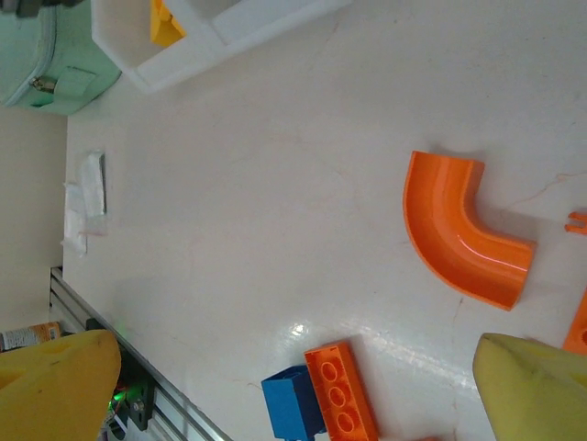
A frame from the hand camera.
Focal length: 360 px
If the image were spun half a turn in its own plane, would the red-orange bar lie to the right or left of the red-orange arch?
Right.
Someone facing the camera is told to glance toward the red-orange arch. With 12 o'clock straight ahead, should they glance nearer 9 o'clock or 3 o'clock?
9 o'clock.
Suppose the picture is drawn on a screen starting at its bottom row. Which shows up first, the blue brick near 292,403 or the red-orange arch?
The blue brick.
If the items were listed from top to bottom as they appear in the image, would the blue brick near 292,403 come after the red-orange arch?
Yes.
